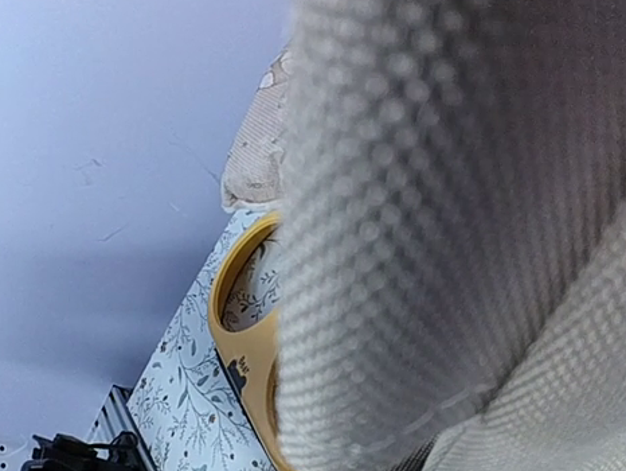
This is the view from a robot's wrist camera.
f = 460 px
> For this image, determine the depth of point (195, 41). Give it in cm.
Looks like 64.7 centimeters.
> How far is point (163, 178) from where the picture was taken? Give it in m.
Approximately 0.667 meters.
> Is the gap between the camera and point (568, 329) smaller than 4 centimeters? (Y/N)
N
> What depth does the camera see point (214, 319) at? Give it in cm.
Point (214, 319) sits about 47.5 centimeters away.
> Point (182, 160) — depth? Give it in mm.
The depth is 677 millimeters.
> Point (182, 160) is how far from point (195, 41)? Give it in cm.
It comes to 18.7 centimeters.
